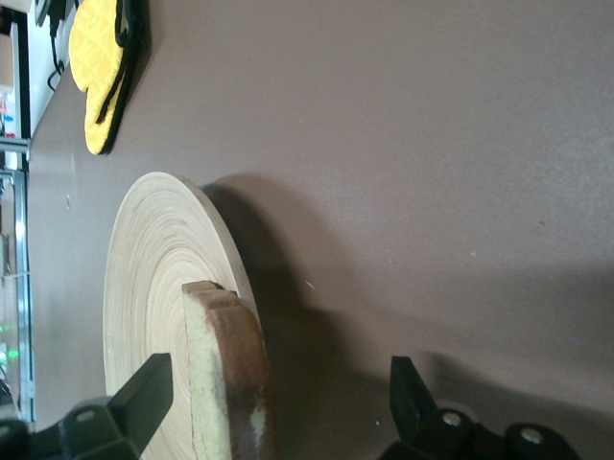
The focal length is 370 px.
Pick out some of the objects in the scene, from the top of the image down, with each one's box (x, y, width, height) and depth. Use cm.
- yellow oven mitt: [69, 0, 71, 154]; 45.5 cm
- round wooden board: [104, 172, 154, 288]; 31.2 cm
- bread slice: [182, 281, 95, 179]; 14.8 cm

